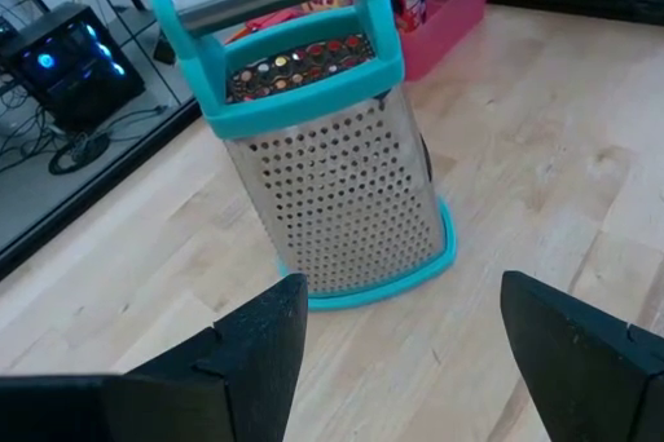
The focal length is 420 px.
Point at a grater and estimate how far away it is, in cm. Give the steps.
Pixel: (298, 88)
Opposite edges: (230, 151), (407, 102)
Size in the image = √((407 − 230)² + (151 − 102)²) = 184 px
Real size ≈ 10.2 cm
Distance = focal length × real size ÷ size in the image = 420 × 10.2 ÷ 184 = 23.3 cm
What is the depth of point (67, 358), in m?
0.369
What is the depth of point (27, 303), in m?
0.420
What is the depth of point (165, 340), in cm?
36.0
